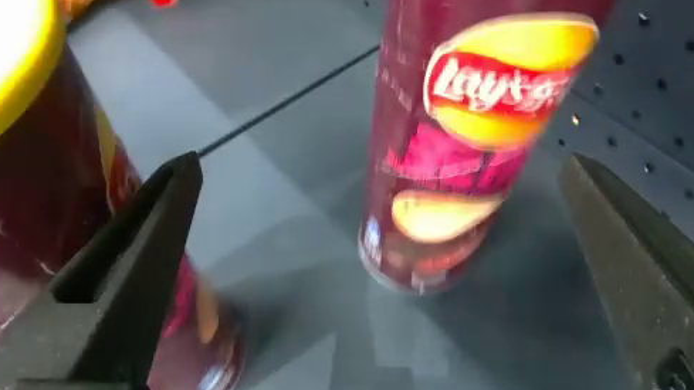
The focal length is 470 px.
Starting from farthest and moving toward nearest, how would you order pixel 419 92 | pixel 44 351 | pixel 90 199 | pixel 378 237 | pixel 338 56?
pixel 338 56 → pixel 378 237 → pixel 419 92 → pixel 90 199 → pixel 44 351

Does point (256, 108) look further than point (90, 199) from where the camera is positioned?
Yes

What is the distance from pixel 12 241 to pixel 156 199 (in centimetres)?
2.7

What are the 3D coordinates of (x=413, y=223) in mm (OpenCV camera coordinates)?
(29, 13, 204)

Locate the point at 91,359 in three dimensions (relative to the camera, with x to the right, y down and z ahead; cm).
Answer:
(-3.7, 2.4, 6.8)

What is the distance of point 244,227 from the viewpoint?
0.290m

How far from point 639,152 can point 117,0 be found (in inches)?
16.81

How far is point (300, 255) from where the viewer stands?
27.9 cm

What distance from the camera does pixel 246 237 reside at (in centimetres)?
28.6

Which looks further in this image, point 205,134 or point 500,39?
point 205,134

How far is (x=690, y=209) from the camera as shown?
0.276m

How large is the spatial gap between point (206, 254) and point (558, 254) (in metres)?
0.210

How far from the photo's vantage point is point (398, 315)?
0.261m

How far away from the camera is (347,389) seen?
0.239 m

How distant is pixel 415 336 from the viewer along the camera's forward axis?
255mm

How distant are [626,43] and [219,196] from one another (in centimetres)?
25.1

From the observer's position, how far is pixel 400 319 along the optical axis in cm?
26.0

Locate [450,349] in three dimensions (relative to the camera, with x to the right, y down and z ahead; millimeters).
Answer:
(55, 83, 252)

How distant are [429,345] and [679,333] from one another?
0.184 metres

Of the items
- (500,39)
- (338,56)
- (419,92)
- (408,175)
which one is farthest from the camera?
(338,56)

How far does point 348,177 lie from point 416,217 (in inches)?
4.56

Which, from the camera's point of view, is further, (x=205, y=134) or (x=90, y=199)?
(x=205, y=134)

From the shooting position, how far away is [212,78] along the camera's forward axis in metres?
0.360
